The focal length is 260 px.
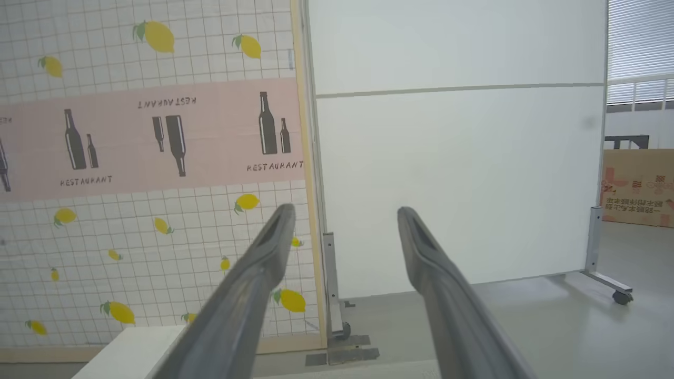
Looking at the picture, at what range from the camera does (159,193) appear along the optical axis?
31.74 inches

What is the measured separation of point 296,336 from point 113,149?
2.771ft

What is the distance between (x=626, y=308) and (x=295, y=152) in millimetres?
1377

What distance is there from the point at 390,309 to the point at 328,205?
529mm

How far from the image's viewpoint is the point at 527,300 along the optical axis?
108.5cm

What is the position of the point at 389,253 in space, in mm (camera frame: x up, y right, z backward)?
(-268, 209, -1056)

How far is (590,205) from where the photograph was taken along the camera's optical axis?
106.9 cm

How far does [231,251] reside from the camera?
2.781 ft

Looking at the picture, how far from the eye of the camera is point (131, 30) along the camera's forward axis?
72.6 centimetres

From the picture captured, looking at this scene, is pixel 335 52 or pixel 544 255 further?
pixel 544 255

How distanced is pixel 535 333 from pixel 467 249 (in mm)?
354

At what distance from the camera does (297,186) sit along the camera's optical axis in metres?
0.829

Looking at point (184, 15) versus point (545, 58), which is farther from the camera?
point (545, 58)

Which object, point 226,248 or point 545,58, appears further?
point 545,58

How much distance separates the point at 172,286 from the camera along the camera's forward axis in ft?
2.813

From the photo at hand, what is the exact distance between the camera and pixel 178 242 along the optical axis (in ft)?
2.738

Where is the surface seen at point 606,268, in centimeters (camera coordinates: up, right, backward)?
(-41.2, 135.4, -126.5)

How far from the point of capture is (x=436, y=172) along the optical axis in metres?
1.012

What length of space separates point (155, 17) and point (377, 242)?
1039mm

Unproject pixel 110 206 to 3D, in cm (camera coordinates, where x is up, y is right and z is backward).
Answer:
(-6.0, -72.2, -80.3)

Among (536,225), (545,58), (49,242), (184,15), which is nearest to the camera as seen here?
(184,15)

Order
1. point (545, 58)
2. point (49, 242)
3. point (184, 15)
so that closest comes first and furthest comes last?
point (184, 15) < point (49, 242) < point (545, 58)

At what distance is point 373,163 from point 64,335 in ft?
4.215
